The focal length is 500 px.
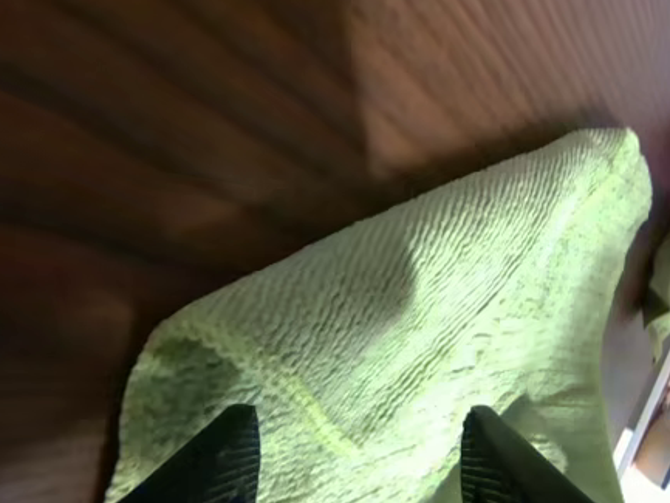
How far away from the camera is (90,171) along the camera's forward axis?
7.6 cm

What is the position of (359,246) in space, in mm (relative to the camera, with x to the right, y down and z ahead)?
(5, -1, 108)

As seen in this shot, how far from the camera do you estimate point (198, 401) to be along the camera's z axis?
9.6 cm

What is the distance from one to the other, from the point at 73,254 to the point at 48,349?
0.016 metres

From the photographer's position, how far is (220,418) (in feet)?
0.281

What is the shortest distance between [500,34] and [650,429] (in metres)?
1.279

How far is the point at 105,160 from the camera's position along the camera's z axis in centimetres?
7.7

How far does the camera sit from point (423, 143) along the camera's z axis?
135 millimetres

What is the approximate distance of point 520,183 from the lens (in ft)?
0.471

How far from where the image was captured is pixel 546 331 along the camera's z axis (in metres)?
0.259

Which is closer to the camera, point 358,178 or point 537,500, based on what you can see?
point 537,500

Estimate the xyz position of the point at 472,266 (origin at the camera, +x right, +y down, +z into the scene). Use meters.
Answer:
(0.036, 0.004, 0.129)

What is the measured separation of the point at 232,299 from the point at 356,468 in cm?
9.1

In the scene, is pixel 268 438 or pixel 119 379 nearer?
pixel 119 379

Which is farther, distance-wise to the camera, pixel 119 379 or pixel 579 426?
pixel 579 426

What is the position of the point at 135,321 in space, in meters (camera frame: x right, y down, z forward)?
(-0.035, 0.012, 0.090)

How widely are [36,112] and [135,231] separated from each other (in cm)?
2.3

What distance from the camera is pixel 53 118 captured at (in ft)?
0.229

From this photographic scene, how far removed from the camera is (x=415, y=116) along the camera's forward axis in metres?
0.128

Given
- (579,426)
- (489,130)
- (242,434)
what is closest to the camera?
(242,434)

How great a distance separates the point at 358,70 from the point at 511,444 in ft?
0.259

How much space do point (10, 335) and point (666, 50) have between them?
0.331 meters

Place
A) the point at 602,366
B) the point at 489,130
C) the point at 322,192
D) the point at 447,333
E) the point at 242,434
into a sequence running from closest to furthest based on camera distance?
the point at 242,434
the point at 322,192
the point at 447,333
the point at 489,130
the point at 602,366
